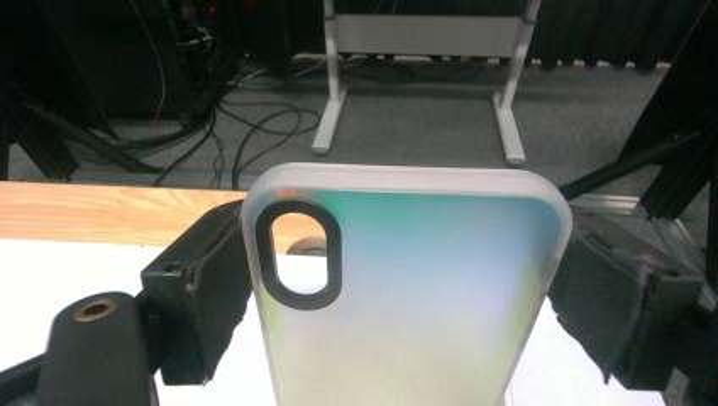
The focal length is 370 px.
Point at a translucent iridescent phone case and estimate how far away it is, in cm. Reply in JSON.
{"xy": [407, 296], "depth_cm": 8.0}
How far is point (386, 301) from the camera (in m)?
0.081
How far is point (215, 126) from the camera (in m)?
1.622
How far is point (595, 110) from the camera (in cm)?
166.1
